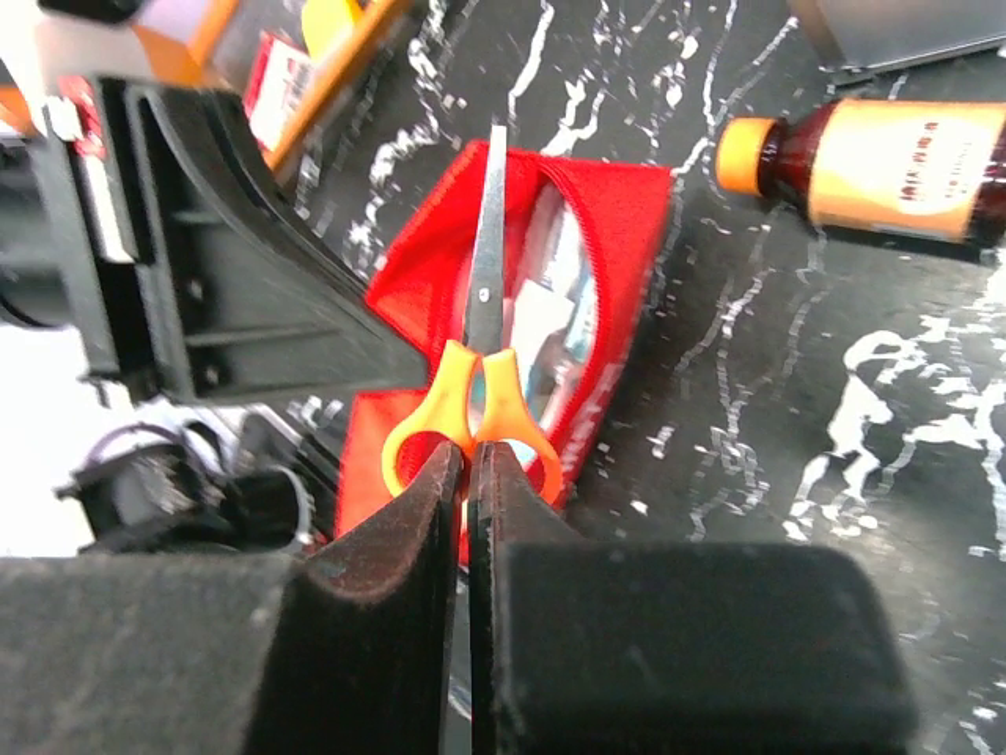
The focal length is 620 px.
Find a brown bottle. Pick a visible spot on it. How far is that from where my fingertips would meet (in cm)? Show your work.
Where the fingertips would meet: pixel (470, 453), depth ≈ 14.9 cm
Brown bottle: pixel (881, 165), depth ≈ 20.0 cm
Forward = object depth - fingertip depth = 20.0 - 14.9 = 5.1 cm
Right of the fingertips ≈ 13.1 cm
Down from the fingertips ≈ -8.8 cm
Total distance = sqrt(forward^2 + right^2 + down^2) = sqrt(5.1^2 + 13.1^2 + (-8.8)^2) = 16.6 cm
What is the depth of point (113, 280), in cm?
18.7
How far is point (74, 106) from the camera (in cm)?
16.5
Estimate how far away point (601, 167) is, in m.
0.21
